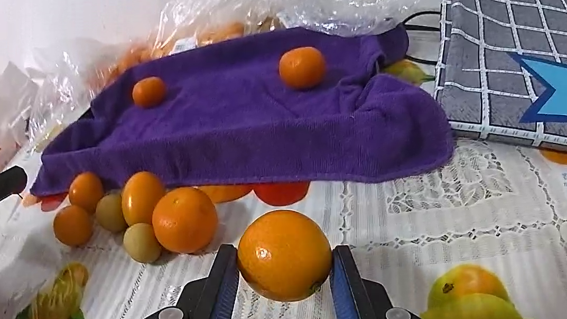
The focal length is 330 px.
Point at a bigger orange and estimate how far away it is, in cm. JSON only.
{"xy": [285, 251], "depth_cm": 10.2}
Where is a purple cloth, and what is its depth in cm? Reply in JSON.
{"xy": [185, 139], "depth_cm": 21.6}
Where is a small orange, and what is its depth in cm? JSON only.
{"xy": [185, 220], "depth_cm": 17.4}
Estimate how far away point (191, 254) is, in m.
0.186
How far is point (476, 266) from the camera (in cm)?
13.2
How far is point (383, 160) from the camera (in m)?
0.187
